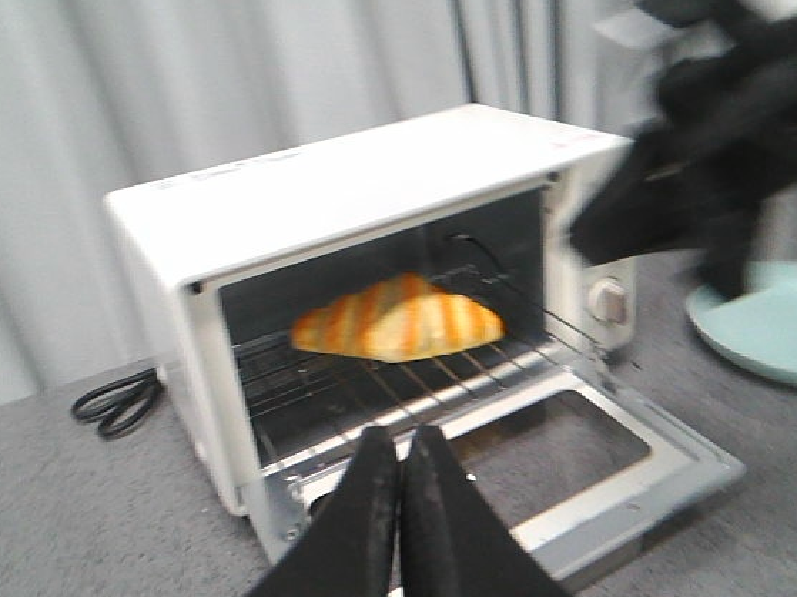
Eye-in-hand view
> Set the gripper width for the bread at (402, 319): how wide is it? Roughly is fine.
0.06 m
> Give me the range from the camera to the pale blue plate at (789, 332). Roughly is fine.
0.62 m
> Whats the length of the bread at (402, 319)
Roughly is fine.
0.14 m
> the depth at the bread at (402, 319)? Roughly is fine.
0.49 m
